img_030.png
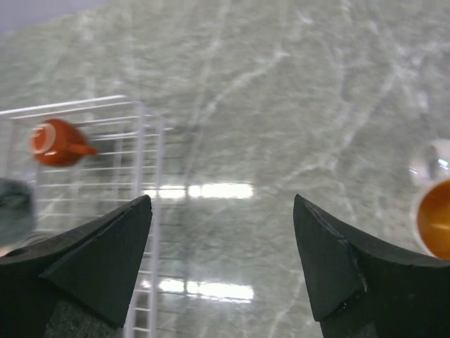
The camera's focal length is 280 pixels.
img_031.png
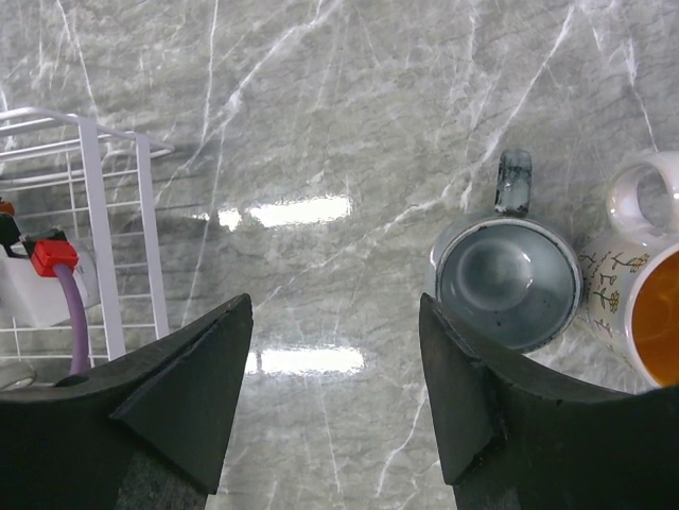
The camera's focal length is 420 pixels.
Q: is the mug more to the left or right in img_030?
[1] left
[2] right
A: [1] left
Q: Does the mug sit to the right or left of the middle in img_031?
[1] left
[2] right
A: [2] right
